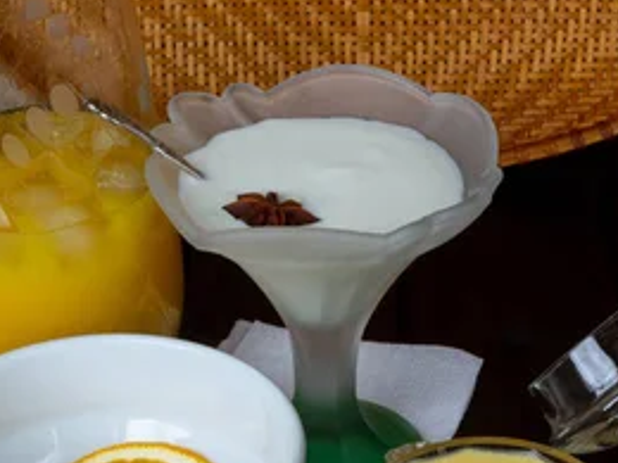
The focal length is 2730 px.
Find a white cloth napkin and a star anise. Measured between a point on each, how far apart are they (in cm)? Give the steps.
White cloth napkin: at (379, 381), depth ~ 111.7 cm
Star anise: at (269, 210), depth ~ 98.4 cm
Gap in the image plane ~ 7.5 cm
Depth gap = 111.7 - 98.4 = 13.3 cm
Total distance = sqrt(gap in the image plane**2 + depth gap**2) = sqrt(7.5**2 + 13.3**2) = 15.3 cm
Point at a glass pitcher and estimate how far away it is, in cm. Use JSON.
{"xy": [8, 98], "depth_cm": 104.8}
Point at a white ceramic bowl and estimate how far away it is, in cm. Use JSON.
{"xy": [60, 426], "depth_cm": 103.0}
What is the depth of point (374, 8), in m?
1.269
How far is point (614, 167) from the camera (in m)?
1.303
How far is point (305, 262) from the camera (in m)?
0.971
